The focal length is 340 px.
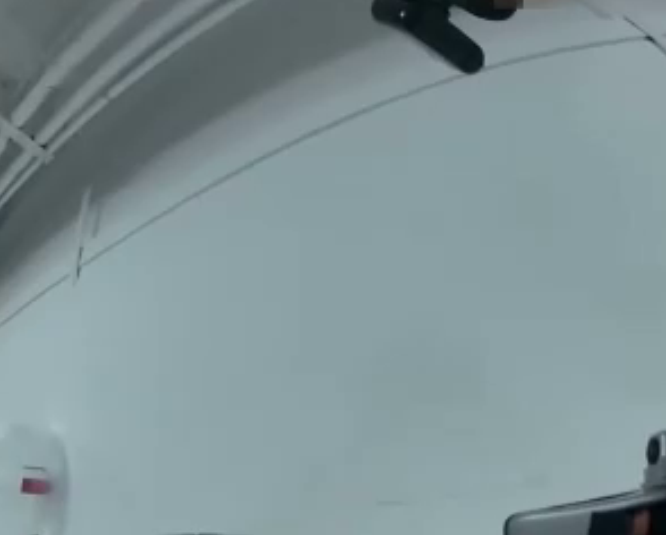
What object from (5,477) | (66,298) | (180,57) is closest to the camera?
(5,477)

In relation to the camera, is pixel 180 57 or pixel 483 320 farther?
pixel 180 57

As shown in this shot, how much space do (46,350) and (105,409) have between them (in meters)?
0.59

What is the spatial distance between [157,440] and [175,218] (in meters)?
0.78

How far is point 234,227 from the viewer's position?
102.5 centimetres

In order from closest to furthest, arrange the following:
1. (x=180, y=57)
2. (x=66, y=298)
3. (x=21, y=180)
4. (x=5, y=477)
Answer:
(x=5, y=477) → (x=66, y=298) → (x=21, y=180) → (x=180, y=57)

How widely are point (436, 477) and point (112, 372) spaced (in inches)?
37.79

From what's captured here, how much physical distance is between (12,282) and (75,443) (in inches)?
57.75

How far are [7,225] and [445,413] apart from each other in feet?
10.14

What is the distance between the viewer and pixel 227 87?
4.949ft

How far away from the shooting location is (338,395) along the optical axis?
68.3 centimetres

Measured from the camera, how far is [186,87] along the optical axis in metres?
1.69

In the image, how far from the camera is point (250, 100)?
4.497 ft

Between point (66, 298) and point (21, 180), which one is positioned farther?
point (21, 180)

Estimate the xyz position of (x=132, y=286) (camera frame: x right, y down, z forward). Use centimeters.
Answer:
(-68.1, 3.7, 106.2)

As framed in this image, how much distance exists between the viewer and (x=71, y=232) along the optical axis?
145.1cm

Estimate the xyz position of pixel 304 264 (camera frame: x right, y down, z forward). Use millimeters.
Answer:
(-68, -9, 876)

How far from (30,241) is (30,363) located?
1012 mm

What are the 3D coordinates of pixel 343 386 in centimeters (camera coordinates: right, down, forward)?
(3.0, 23.6, 69.1)

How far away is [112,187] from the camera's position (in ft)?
4.88

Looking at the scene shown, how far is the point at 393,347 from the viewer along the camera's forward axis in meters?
0.71

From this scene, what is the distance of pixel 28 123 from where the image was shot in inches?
49.44

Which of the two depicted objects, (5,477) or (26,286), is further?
(26,286)
